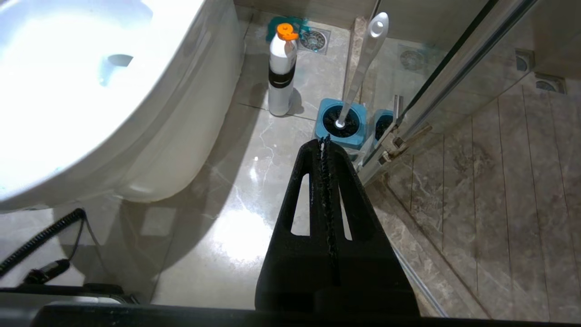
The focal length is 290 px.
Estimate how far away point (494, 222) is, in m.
0.700
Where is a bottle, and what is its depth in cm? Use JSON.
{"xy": [283, 44], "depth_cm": 59.8}
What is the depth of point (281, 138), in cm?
77.5
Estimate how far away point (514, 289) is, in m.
0.645
